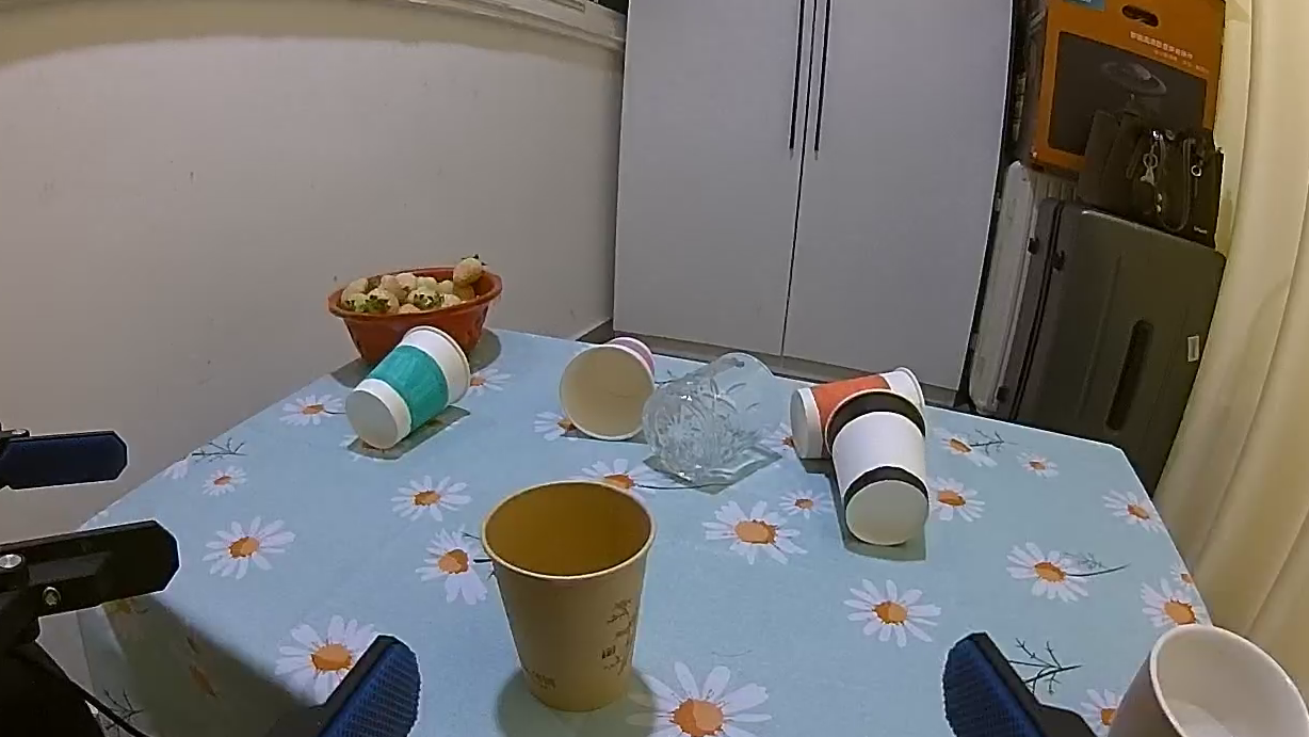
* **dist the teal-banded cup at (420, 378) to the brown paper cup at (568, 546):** 264 millimetres
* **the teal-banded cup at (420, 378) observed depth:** 483 millimetres
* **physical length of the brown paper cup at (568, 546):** 101 millimetres
